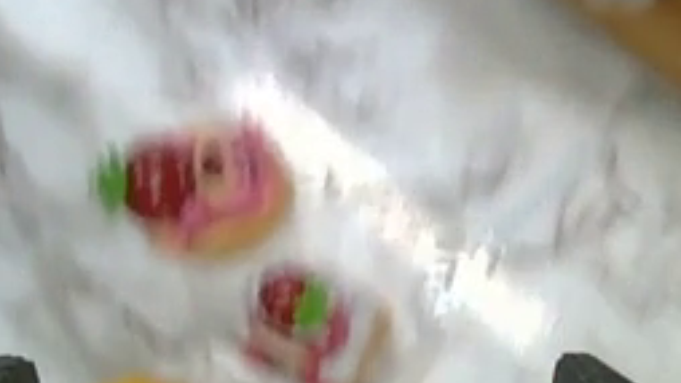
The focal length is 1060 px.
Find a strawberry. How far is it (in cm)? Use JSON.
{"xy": [151, 183], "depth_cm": 38.5}
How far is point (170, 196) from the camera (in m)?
0.390
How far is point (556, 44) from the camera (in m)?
0.427
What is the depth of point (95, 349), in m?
0.429
